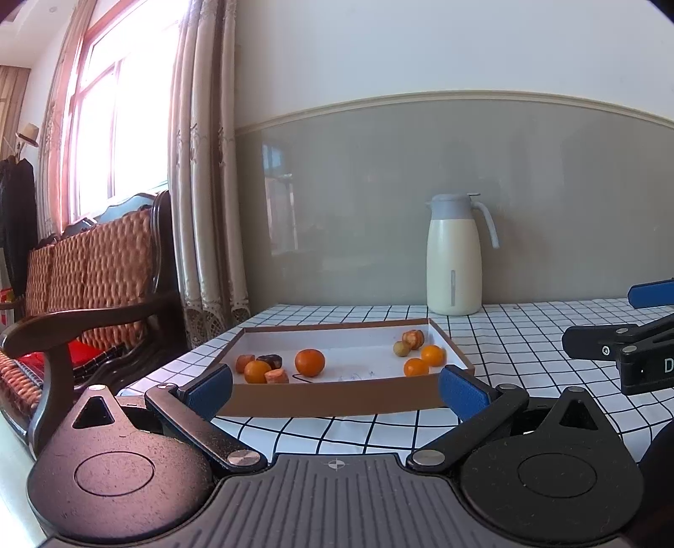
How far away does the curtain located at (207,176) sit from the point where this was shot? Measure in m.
about 0.782 m
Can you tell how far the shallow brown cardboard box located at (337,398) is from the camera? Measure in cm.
about 33.3 cm
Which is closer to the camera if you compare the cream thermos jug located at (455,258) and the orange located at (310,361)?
the orange
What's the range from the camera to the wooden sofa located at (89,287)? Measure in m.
about 0.967 m
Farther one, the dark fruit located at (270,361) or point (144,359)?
point (144,359)
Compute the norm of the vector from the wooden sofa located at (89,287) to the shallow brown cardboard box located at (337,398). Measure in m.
about 1.177 m
